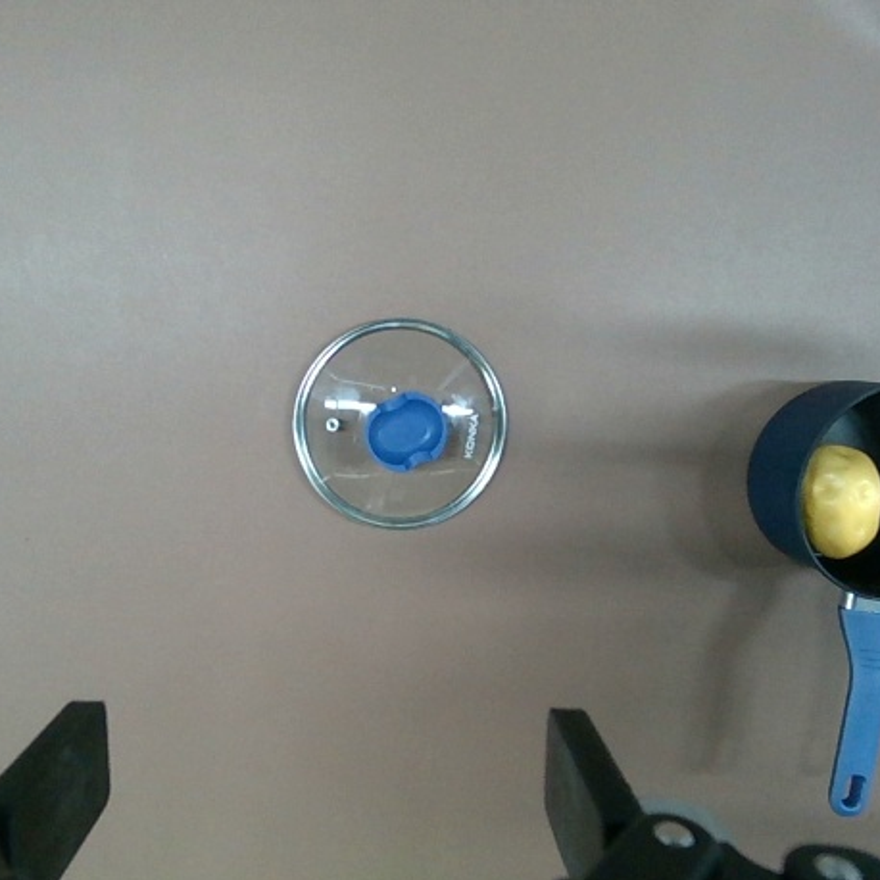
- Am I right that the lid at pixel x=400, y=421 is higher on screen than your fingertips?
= yes
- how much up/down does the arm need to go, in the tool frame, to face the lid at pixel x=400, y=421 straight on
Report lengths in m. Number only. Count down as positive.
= -0.063
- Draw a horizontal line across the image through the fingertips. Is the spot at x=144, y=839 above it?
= no
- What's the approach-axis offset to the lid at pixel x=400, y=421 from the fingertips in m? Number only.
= 0.411
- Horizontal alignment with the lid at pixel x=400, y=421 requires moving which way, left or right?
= right
